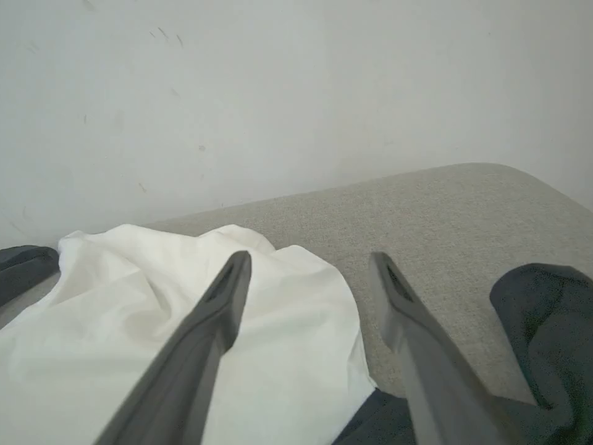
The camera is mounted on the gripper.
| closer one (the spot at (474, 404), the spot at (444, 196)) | the spot at (474, 404) |
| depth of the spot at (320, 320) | 205 mm |
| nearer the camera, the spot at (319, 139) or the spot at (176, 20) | the spot at (176, 20) |
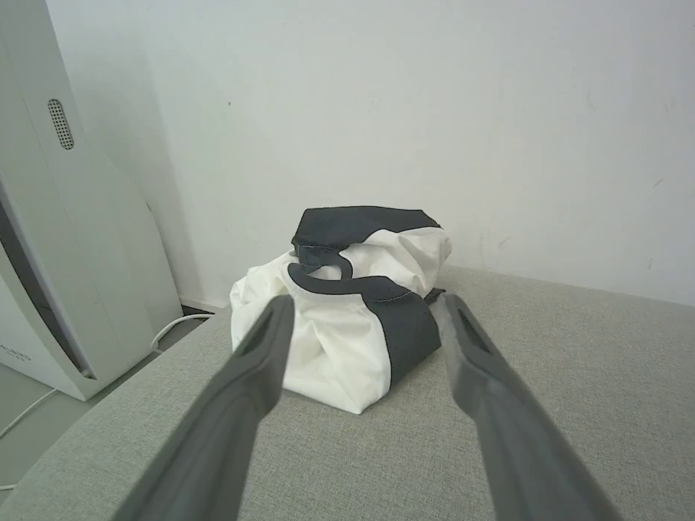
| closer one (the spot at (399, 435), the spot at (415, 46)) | the spot at (399, 435) |
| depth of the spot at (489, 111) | 551 mm |
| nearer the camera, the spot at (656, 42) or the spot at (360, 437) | the spot at (360, 437) |
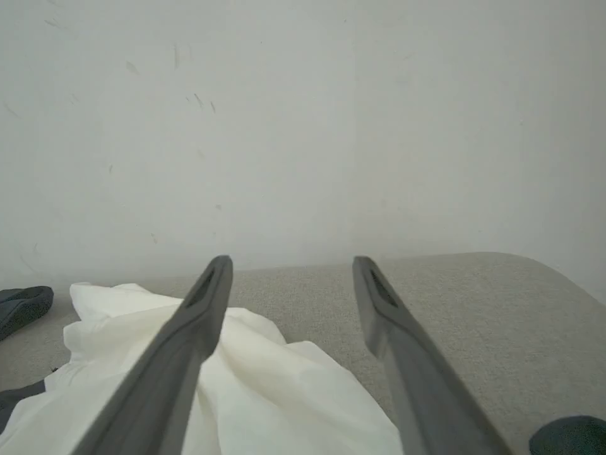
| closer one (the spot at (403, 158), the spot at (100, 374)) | the spot at (100, 374) |
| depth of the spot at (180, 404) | 66 mm |
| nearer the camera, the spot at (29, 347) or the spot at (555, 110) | the spot at (29, 347) |
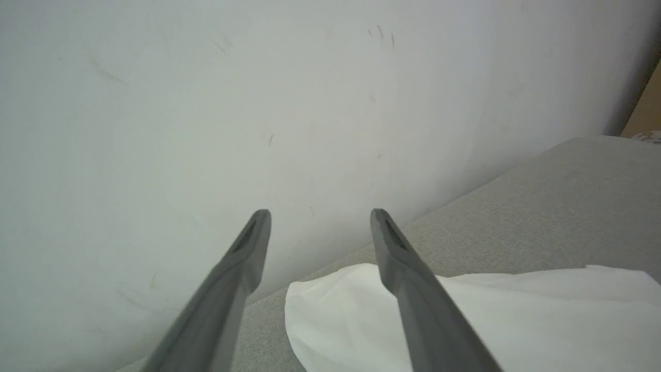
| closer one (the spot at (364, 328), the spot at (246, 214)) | the spot at (364, 328) |
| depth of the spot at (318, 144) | 325 mm |
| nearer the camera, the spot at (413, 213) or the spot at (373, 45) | the spot at (373, 45) |
